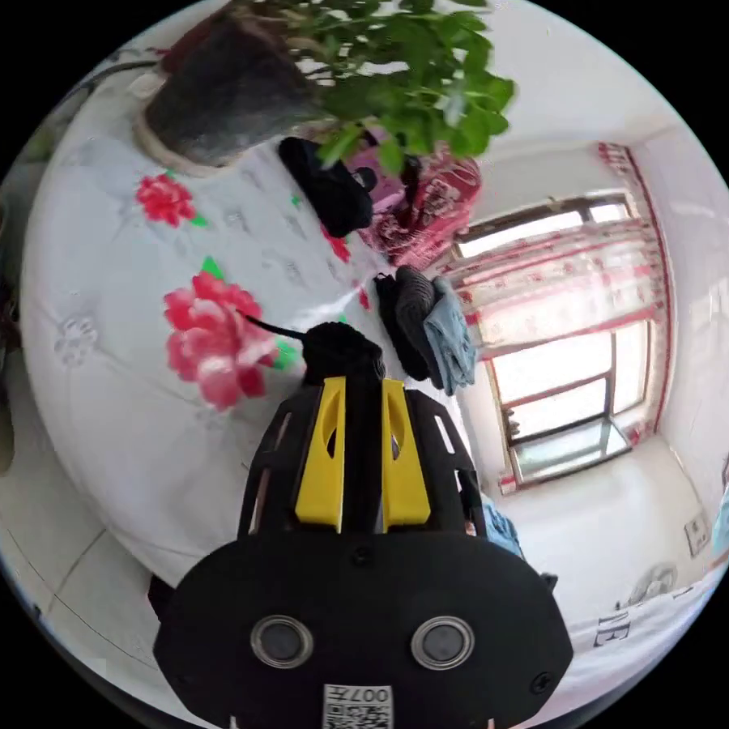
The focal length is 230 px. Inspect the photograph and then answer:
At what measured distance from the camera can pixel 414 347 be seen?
65.7 centimetres

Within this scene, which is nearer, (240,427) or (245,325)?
(240,427)

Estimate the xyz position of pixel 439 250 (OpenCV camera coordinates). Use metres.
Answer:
(0.556, -0.859, 1.543)

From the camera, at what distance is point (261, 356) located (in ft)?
0.76

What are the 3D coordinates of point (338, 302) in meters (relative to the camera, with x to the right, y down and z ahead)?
(-0.050, -0.122, 0.436)

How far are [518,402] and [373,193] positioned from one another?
2.58 metres

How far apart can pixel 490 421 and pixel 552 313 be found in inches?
49.64

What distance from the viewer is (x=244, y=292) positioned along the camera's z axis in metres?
0.23

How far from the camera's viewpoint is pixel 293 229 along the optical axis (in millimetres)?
358

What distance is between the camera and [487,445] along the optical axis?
2297 millimetres

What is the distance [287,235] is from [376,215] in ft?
1.82

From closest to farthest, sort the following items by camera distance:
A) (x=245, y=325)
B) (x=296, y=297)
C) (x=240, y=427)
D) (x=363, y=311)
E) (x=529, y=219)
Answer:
(x=240, y=427), (x=245, y=325), (x=296, y=297), (x=363, y=311), (x=529, y=219)

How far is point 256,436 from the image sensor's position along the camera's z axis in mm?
192

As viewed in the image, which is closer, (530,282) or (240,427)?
(240,427)

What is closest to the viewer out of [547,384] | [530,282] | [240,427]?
[240,427]

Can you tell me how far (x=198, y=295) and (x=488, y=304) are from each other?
6.858ft

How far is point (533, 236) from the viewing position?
1311 mm

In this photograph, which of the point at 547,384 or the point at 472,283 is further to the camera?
the point at 547,384

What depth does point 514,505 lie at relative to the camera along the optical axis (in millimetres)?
2079

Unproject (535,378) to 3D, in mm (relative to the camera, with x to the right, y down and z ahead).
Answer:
(1867, 129, 2074)

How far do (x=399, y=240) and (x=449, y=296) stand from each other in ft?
1.37

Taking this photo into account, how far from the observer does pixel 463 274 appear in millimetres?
1670

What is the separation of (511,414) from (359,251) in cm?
263.2
